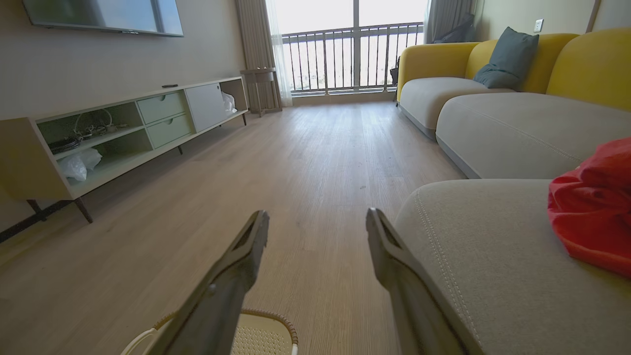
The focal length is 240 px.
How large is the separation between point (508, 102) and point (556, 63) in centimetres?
52.3

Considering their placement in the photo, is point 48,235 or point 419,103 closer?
point 48,235

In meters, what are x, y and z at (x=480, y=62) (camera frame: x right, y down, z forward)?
(1.362, -0.931, 1.976)

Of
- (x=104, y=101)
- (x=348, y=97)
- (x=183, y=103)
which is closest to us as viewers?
(x=104, y=101)

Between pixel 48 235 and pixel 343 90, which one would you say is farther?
pixel 343 90

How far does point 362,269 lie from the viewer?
0.754 metres

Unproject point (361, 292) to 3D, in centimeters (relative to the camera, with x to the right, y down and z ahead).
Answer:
(13.1, 32.5, 68.1)

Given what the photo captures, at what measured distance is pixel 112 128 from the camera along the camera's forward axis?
4.209 feet

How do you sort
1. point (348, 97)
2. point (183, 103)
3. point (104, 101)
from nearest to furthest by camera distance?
point (104, 101)
point (183, 103)
point (348, 97)

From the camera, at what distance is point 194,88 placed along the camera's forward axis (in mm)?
1753

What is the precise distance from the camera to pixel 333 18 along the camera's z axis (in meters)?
3.170

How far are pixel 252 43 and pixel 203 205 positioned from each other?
2688 mm

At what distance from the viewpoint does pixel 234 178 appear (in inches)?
56.76

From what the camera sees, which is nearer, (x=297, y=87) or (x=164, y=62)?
(x=164, y=62)

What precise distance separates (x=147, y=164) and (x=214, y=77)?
123.9 centimetres

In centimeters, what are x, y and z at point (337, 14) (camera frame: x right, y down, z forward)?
(29.7, -209.2, 314.2)

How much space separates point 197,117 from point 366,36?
8.266 feet

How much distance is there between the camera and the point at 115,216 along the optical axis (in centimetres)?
116.8

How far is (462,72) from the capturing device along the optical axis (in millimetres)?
2269

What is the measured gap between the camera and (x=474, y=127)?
1.058 m

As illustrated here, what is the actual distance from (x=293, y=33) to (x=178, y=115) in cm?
230.4

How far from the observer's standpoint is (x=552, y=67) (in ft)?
4.151

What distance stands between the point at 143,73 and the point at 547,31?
2.923 metres
